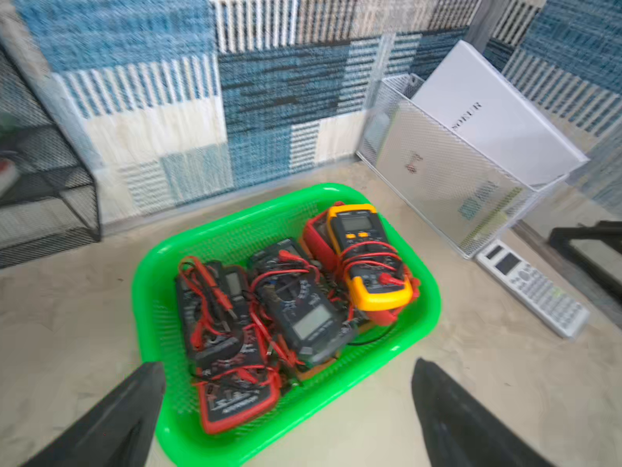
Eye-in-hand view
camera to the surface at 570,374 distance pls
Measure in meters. 0.443 meters.
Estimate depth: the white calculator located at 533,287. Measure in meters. 0.508 meters.
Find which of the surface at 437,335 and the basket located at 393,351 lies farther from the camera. The surface at 437,335.
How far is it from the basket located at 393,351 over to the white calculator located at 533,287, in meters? 0.359 meters.
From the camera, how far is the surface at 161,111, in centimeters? 38.2 centimeters.
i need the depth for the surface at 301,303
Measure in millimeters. 296 millimeters.
